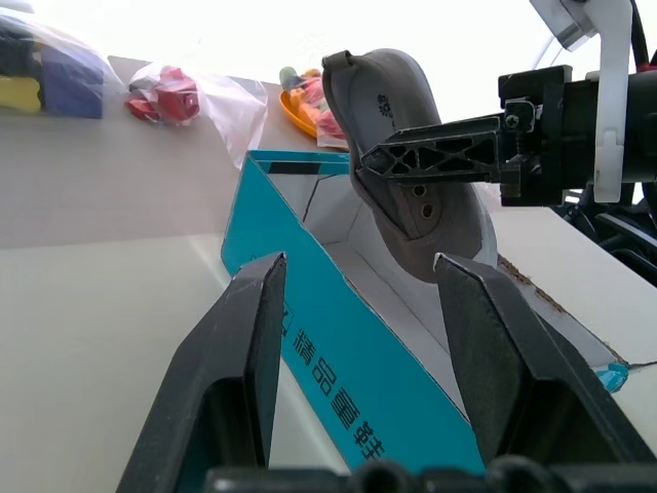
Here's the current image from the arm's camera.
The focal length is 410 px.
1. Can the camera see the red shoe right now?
No.
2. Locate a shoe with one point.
(386, 90)
